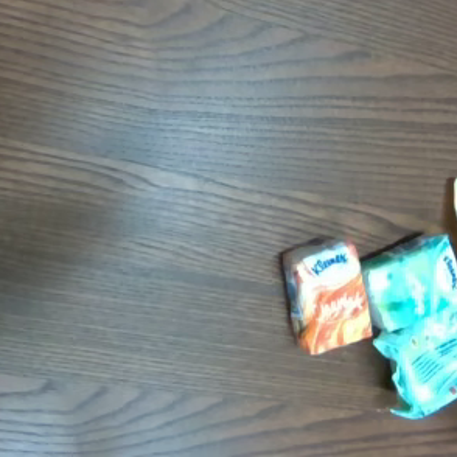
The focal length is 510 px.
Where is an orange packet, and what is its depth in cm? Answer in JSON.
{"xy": [325, 288], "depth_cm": 36.2}
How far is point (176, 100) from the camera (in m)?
0.366
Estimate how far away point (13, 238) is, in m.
0.347
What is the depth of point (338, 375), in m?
0.401
